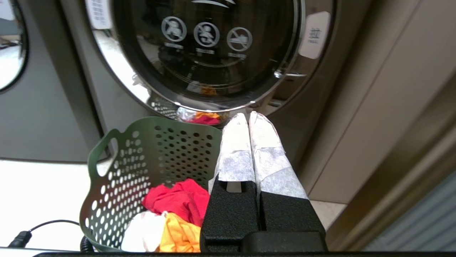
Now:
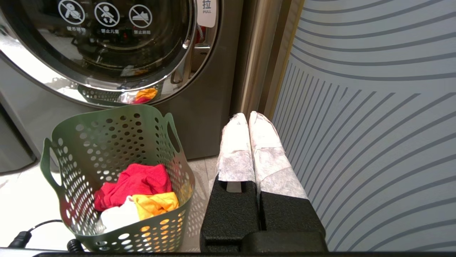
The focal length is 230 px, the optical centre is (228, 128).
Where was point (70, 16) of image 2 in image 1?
[171, 33]
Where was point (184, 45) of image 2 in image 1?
[277, 73]
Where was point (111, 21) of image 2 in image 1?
[208, 41]
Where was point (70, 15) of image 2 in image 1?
[171, 32]
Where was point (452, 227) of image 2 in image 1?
out of view
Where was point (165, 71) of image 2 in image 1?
[251, 96]
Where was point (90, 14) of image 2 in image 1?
[190, 33]
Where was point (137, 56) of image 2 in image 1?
[225, 78]
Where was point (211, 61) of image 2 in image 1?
[300, 92]
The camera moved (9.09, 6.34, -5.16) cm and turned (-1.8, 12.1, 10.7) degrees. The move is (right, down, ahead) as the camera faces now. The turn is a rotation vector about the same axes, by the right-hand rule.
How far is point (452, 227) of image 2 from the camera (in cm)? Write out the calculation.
In image 1: out of view, so can't triangulate
Depth by eye ≈ 29.9 cm
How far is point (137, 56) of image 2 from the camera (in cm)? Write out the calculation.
In image 1: (225, 78)
Lens distortion: small
Corrected for the turn = (225, 78) rotated by (1.8, -12.1, -10.7) degrees = (165, 75)
Disparity in x = 165 − 137 = 28 px
Pixels from centre = 165 − 228 = -63 px
Depth = (focal length × move right − pixels from centre × move ahead) / disparity = (230 × 9.09 − (-63) × (-5.16)) / 28 = (2090.7 − 325.08) / 28 = 1765.62 / 28 = 63.1 cm
